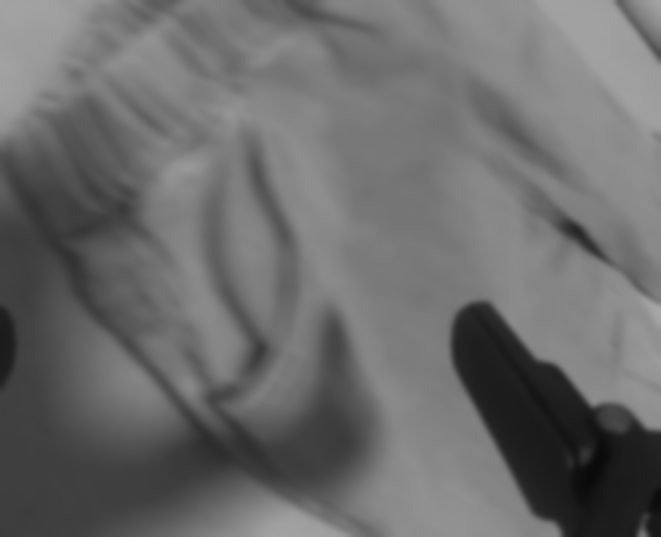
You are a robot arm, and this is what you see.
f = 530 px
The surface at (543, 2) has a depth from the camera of 27.1 cm.
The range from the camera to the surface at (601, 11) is 35.5 cm.
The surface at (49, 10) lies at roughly 12.0 cm from the camera.
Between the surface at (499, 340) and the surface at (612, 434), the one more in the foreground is the surface at (612, 434).
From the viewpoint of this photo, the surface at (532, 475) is 8.1 cm away.
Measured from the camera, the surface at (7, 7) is 11.2 cm away.
